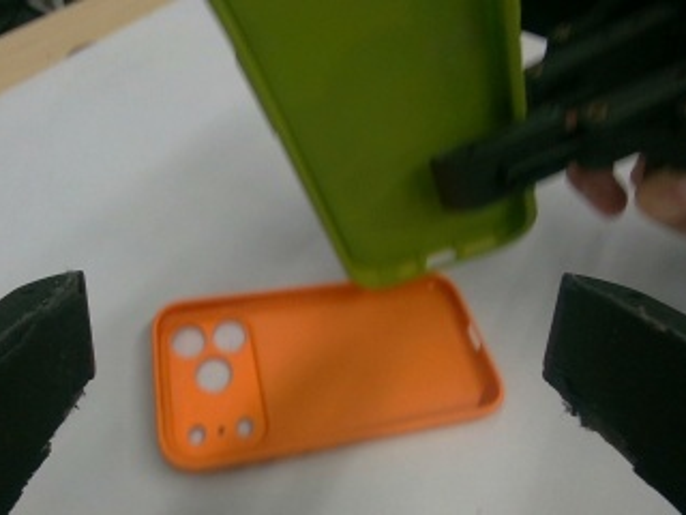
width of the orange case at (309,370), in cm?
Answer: 7 cm.
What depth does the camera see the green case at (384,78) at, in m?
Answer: 0.14 m.
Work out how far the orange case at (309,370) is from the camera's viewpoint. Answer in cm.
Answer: 21 cm.
